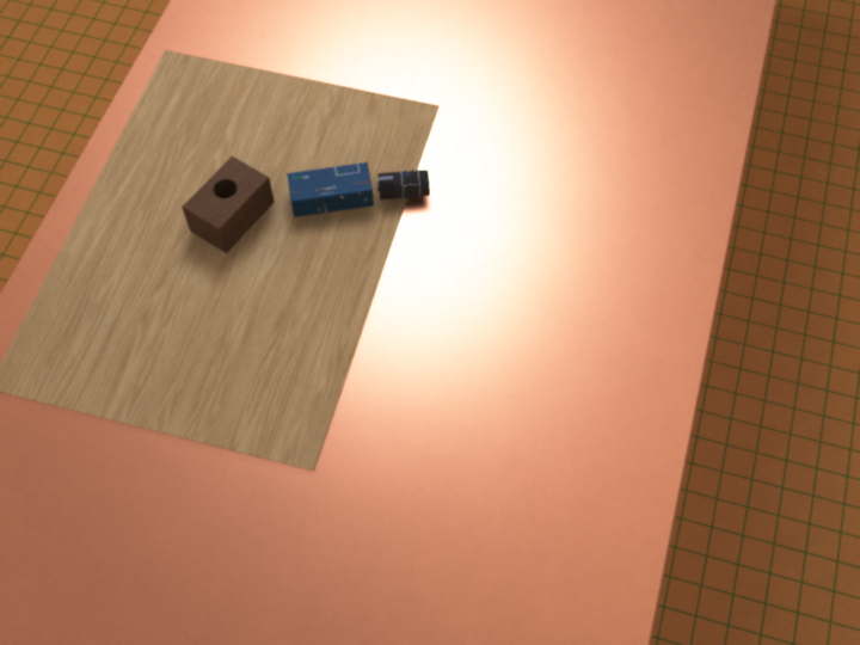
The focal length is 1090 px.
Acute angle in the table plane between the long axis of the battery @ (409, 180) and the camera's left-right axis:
6°
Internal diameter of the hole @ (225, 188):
2.3cm
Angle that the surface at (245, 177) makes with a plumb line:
90°
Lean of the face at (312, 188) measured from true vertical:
90°
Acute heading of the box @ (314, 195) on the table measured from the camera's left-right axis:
10°
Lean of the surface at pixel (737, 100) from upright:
90°
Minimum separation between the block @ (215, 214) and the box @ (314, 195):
1.7cm
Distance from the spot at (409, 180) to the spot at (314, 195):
9.3cm
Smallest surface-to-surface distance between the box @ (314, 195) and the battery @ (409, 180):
0.6cm
